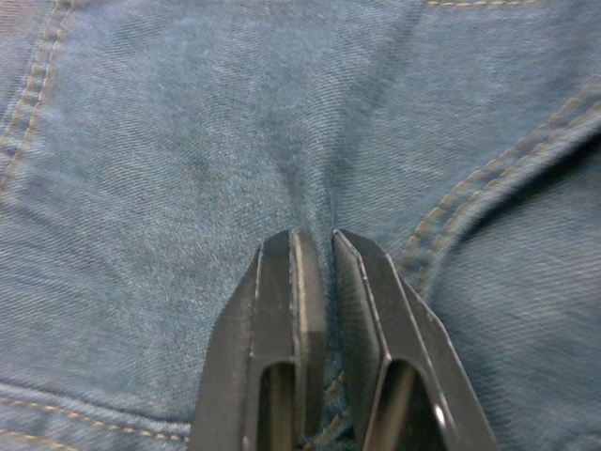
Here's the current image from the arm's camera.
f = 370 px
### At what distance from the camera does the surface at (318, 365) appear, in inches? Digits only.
2.5

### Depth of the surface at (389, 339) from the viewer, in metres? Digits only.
0.061

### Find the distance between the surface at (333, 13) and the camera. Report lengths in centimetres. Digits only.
12.2

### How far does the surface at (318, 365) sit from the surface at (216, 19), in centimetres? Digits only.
12.4

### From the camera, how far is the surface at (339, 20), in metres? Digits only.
0.120

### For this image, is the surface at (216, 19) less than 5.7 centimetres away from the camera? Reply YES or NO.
NO

